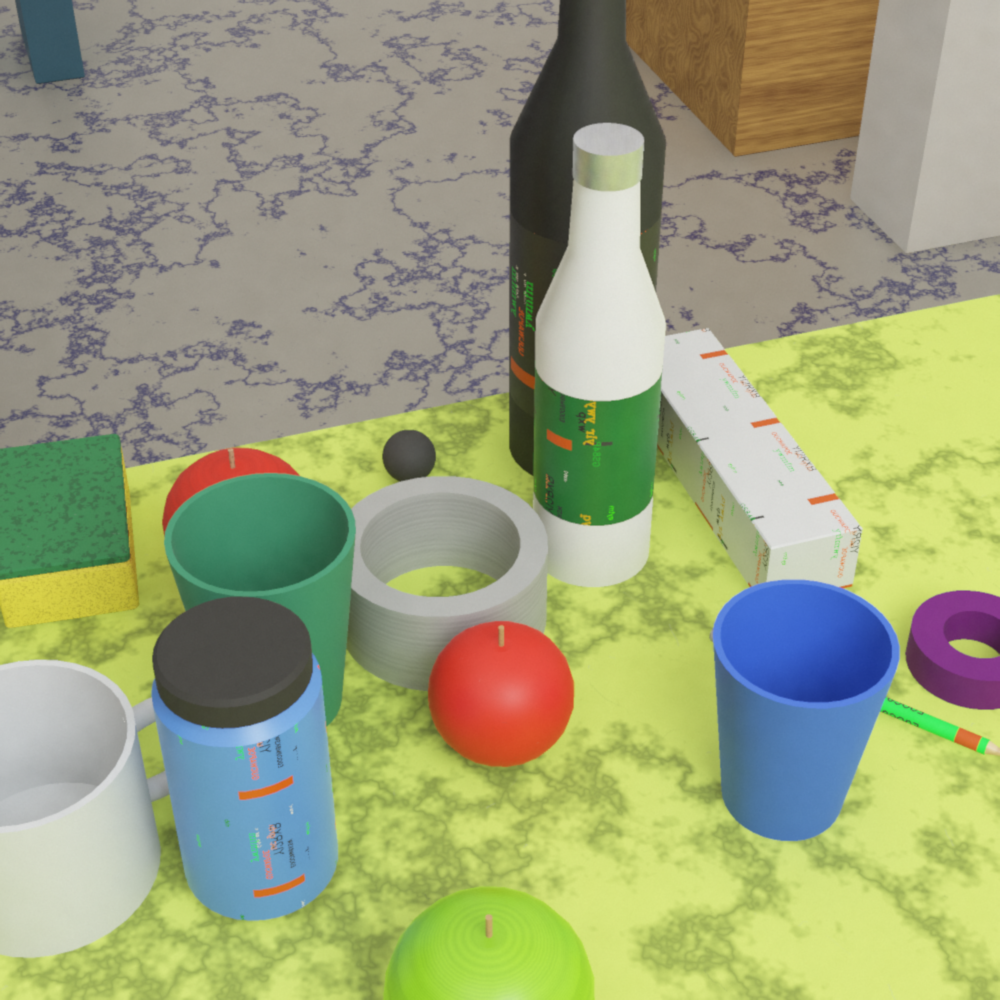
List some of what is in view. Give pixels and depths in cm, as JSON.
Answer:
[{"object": "ball", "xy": [408, 455], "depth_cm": 87.8}, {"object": "mug", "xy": [93, 839], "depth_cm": 63.8}]

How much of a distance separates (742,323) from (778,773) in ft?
6.22

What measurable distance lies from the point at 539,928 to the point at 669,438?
368mm

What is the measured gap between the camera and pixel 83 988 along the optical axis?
0.65m

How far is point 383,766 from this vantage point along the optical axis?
74.1 centimetres

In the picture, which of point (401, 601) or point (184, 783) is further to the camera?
point (401, 601)

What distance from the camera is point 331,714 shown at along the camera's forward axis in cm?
75.8

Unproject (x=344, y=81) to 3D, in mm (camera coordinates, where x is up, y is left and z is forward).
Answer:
(798, 297, 3168)

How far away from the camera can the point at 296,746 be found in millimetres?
620

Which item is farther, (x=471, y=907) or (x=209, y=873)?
(x=209, y=873)

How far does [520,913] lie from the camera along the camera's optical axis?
59.6 cm

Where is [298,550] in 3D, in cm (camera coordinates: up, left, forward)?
(-2.3, 9.2, 75.6)

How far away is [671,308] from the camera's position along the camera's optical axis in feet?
8.36

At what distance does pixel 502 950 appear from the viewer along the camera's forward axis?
581 mm

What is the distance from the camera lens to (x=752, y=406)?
2.904ft

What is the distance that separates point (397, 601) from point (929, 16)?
78.42 inches

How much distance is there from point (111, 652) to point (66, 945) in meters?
0.17

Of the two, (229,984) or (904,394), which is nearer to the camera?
(229,984)
